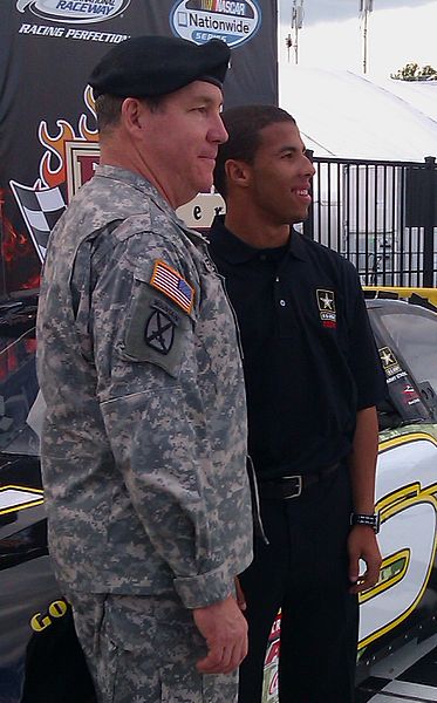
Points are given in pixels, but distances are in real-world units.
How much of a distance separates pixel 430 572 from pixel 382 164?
671 centimetres

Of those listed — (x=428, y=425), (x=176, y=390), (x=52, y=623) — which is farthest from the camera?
(x=428, y=425)

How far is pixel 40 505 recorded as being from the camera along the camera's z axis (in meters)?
2.08

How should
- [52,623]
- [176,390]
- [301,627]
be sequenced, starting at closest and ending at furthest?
[176,390] < [52,623] < [301,627]

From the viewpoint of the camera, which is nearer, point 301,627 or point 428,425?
point 301,627

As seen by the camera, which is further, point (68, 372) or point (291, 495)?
point (291, 495)

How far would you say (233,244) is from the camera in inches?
86.4

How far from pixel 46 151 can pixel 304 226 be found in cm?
323

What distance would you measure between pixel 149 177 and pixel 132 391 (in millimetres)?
424

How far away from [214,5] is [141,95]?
5604mm

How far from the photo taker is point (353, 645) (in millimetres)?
2293

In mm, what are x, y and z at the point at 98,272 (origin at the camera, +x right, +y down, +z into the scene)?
(-197, -131, 1573)

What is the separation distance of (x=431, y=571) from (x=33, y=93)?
4.00 m

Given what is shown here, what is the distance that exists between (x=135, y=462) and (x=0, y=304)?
1.74 meters

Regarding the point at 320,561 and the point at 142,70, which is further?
the point at 320,561

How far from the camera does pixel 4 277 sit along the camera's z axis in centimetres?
585

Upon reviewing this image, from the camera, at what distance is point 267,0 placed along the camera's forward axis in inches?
288

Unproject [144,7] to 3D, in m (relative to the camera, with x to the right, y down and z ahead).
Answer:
(-0.50, -2.31, 6.41)

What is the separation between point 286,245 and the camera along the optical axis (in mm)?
2211

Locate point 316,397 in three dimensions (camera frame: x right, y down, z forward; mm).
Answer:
(220, 104, 2135)

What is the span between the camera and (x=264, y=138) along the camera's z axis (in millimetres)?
2145

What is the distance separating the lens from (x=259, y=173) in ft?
7.04

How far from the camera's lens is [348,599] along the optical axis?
224 cm
